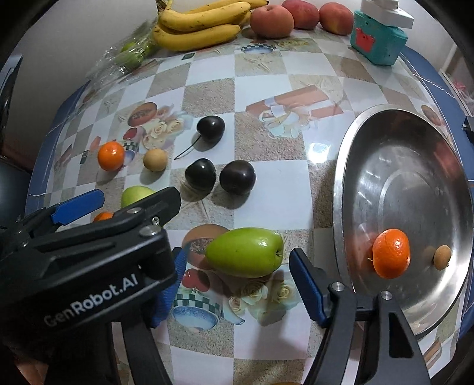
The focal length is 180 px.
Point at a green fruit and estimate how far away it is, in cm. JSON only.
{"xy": [247, 251], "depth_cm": 11.3}
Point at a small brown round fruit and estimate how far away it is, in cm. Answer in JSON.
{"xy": [155, 159], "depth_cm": 16.1}
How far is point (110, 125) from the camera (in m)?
0.221
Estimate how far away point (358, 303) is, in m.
0.063
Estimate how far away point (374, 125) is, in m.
0.123
